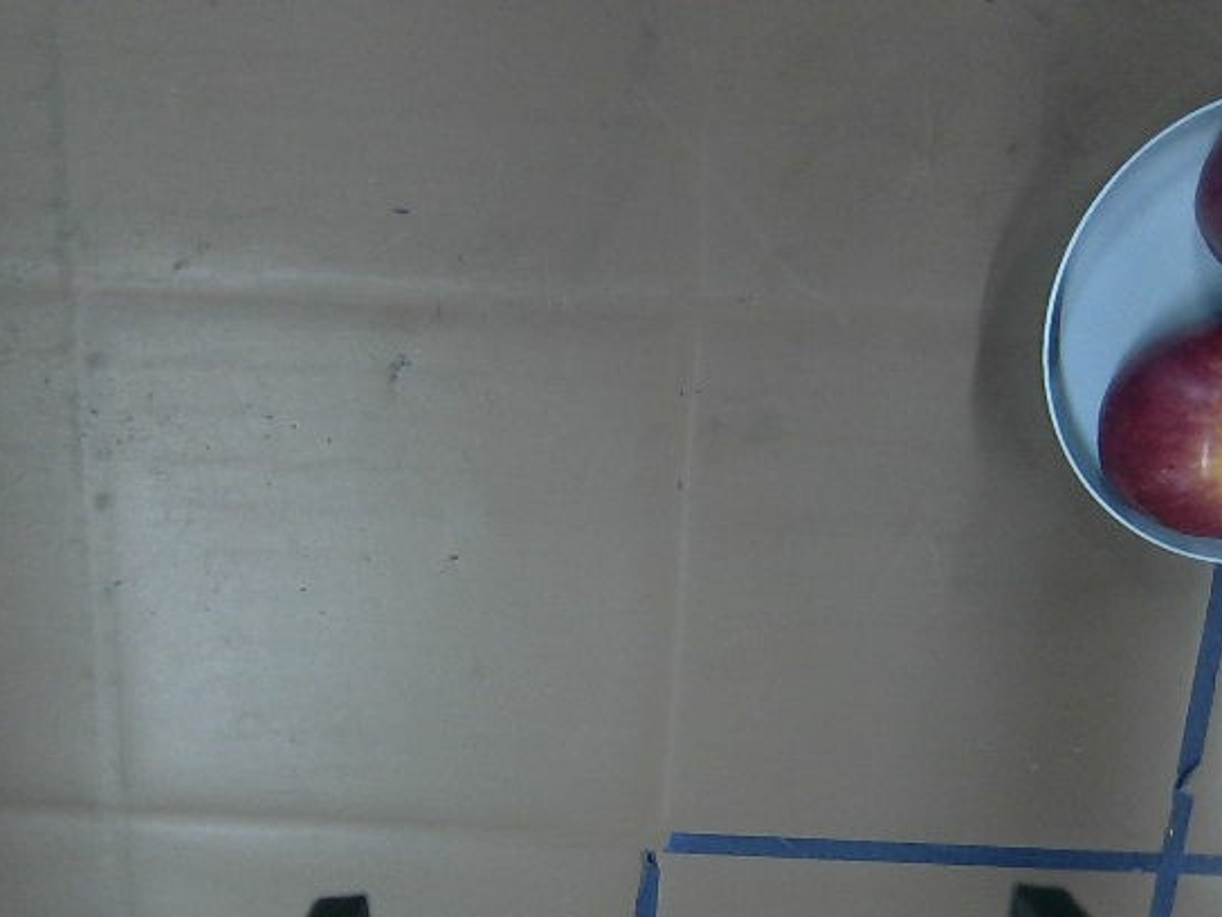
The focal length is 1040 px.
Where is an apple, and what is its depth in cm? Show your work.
Position in the image: (1209, 437)
Endpoints: (1209, 324), (1209, 536)
Size in the image = 536 − 324 = 212 px
Physical size ≈ 7.6 cm
Depth = focal length × physical size / size in the image = 1040 × 7.6 / 212 = 37.3 cm
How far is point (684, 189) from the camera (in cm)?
40.7
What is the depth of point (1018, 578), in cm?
44.1
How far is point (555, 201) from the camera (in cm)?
40.8
